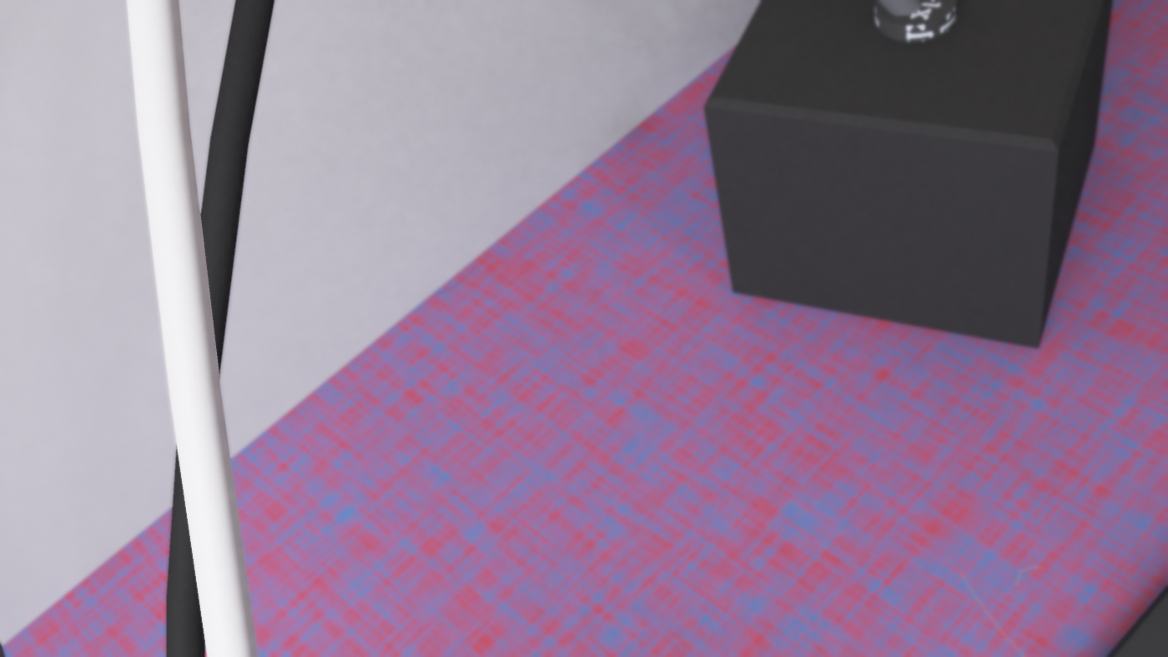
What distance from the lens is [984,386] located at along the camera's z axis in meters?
0.369

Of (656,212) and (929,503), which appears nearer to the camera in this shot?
(929,503)

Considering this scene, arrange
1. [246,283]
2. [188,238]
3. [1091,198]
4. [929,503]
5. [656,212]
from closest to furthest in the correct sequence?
1. [188,238]
2. [929,503]
3. [246,283]
4. [1091,198]
5. [656,212]

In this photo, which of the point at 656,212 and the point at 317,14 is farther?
the point at 656,212

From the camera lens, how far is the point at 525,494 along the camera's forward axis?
374 millimetres

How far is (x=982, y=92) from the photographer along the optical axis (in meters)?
0.333

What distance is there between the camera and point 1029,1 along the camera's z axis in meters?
0.353

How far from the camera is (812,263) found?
382mm

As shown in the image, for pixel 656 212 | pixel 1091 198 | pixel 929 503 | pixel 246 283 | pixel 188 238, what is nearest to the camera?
pixel 188 238

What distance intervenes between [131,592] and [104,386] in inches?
2.44

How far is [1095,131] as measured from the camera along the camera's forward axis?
0.408 meters

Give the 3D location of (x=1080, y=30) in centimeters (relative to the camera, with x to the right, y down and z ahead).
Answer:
(12.7, -7.6, 34.2)

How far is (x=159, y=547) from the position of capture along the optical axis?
0.386m

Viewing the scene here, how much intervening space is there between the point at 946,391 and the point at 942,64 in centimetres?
9.0

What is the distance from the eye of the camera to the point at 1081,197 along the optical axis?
16.08 inches

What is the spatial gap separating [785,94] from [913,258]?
59 mm

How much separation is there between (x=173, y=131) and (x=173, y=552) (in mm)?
62

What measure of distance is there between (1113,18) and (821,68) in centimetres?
16.6

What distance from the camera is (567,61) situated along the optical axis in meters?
0.430

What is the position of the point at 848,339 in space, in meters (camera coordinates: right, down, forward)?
(0.077, 0.003, 0.389)

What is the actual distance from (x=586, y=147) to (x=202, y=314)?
319mm

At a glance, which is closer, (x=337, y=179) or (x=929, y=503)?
(x=929, y=503)

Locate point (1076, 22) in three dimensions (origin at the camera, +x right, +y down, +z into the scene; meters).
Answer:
(0.127, -0.079, 0.344)
